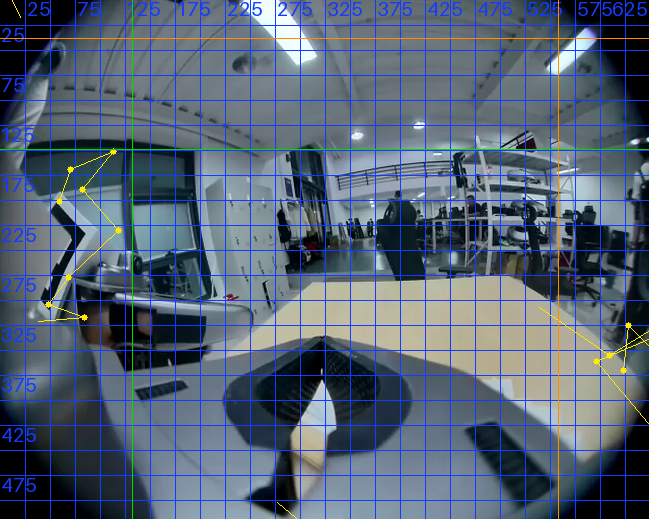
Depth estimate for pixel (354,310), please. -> Approximately 1.6 feet.
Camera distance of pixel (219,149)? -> Somewhere near 5.3 feet.
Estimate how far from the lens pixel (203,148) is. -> The camera is 4.6 feet from pixel (203,148).
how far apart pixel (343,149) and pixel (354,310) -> About 17.0 feet.
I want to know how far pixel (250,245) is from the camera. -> Close to 5.7 feet.
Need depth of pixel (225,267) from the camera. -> 5.4 feet, roughly.
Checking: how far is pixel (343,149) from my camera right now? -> I'd estimate 13.5 feet.
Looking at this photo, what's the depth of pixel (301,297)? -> Approximately 2.1 feet.
